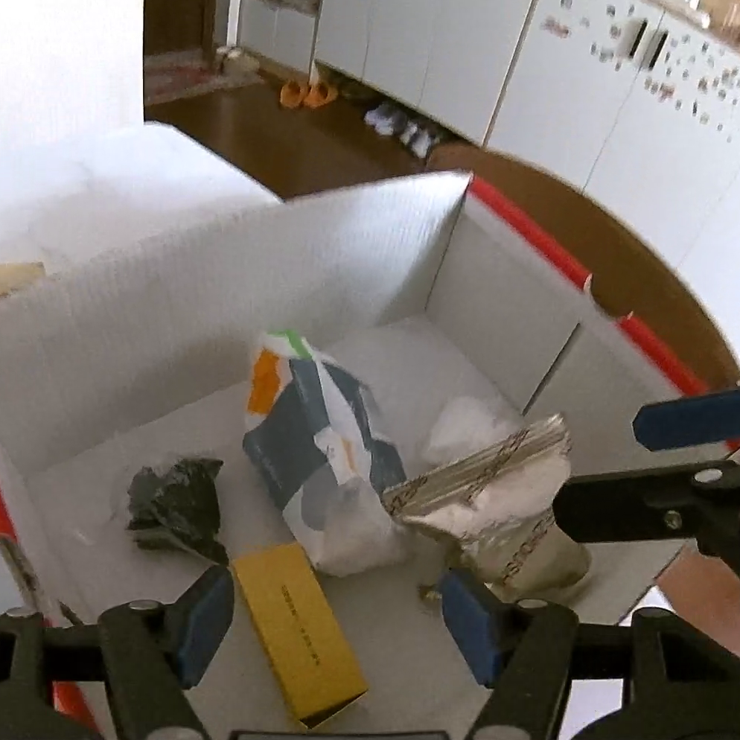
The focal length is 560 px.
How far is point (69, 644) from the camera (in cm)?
8.6
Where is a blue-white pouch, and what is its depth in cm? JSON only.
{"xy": [323, 462], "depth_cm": 21.6}
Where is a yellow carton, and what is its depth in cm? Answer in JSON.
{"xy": [301, 648], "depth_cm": 20.3}
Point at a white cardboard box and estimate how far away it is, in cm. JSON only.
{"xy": [211, 282], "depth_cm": 24.0}
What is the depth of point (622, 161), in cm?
138.8
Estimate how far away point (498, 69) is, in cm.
151.8
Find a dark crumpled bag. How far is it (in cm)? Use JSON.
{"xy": [178, 502], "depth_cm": 24.0}
